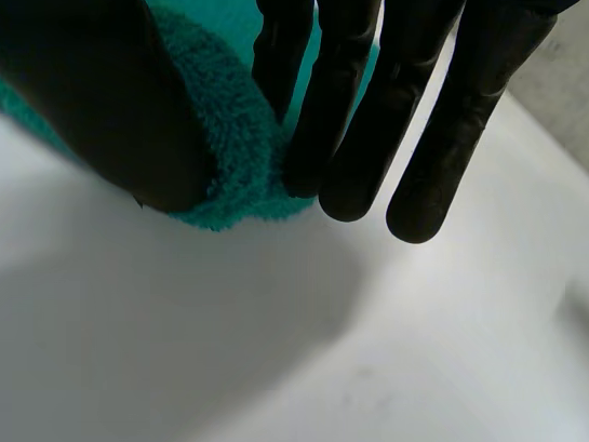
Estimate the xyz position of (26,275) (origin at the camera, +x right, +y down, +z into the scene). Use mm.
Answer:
(-64, 13, 99)

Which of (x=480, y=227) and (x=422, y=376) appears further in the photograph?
(x=480, y=227)

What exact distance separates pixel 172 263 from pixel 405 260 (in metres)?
0.109

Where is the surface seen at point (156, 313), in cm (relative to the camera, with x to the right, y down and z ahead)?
(-3.7, 2.5, 11.1)

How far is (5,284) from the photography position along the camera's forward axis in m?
0.095

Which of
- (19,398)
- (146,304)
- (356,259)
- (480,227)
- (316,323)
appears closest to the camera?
(19,398)

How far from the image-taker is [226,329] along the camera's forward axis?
0.394ft

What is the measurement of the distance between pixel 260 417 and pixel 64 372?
0.049m

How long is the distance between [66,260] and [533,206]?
33.7cm

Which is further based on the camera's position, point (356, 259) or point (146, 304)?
point (356, 259)

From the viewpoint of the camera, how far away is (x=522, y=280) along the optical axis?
24.4cm

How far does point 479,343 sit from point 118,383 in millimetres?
149

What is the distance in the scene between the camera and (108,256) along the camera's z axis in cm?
11.4

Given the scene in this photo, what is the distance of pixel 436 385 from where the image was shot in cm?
15.2

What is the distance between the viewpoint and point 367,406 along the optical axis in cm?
13.0

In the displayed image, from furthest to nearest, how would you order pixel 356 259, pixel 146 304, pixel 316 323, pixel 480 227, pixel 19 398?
pixel 480 227 → pixel 356 259 → pixel 316 323 → pixel 146 304 → pixel 19 398

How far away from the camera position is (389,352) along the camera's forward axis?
0.492 ft

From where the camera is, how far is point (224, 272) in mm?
132

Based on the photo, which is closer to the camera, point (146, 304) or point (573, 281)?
point (146, 304)

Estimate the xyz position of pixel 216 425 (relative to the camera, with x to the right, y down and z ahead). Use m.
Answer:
(-0.019, 0.050, 0.102)

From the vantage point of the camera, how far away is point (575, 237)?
35.0 cm

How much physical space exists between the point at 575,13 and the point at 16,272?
0.673 meters

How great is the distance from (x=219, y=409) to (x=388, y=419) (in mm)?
57
